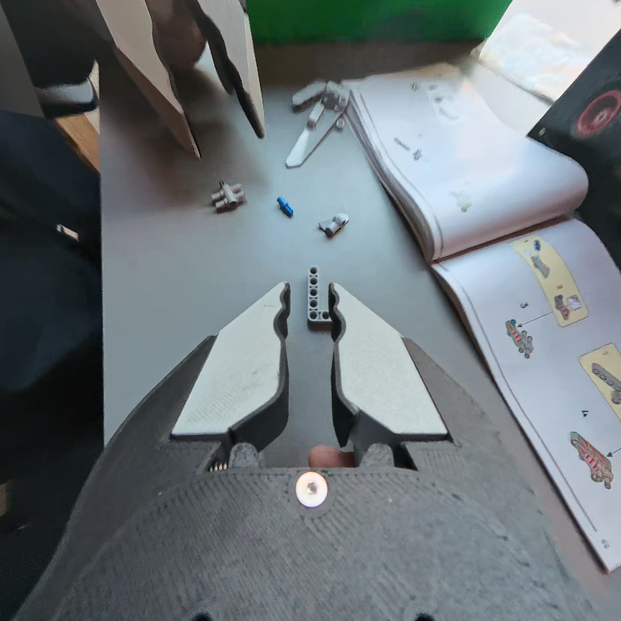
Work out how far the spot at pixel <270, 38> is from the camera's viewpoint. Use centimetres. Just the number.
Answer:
25.5
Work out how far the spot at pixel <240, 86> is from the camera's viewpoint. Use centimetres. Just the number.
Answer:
17.1
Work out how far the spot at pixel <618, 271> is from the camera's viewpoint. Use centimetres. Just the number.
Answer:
19.0
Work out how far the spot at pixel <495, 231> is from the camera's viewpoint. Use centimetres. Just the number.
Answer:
18.7
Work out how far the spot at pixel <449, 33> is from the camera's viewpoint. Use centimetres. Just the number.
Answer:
26.7
